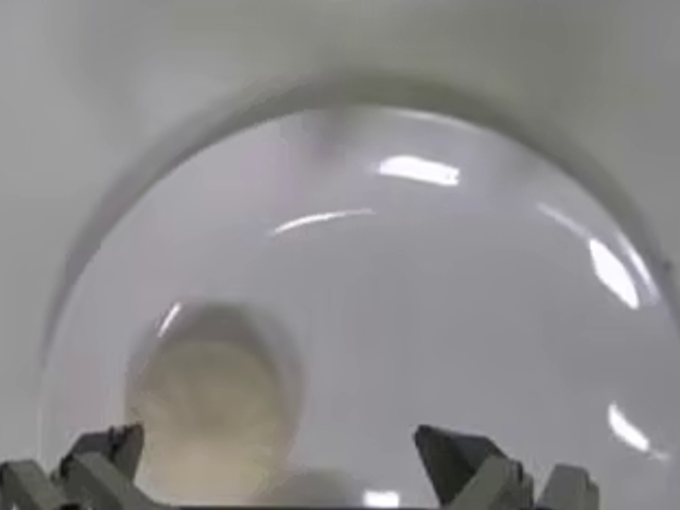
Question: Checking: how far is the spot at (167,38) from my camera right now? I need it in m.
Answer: 0.359 meters, roughly.

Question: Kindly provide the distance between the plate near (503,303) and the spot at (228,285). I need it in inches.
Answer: I get 5.4 inches.

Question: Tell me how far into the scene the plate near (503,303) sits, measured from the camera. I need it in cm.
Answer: About 36.8 centimeters from the camera.

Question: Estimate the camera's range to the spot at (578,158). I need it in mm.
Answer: It's about 384 millimeters away.

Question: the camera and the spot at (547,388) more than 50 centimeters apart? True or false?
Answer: false

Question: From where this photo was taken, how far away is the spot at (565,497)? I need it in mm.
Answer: Depth: 167 millimeters.

